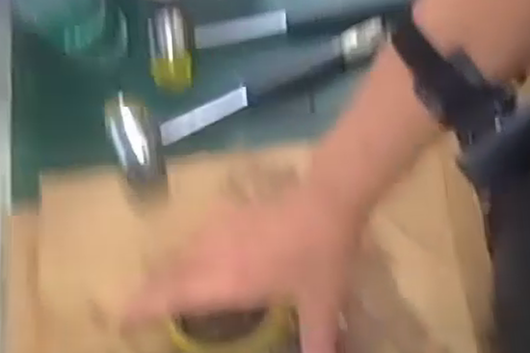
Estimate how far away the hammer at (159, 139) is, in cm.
61.2
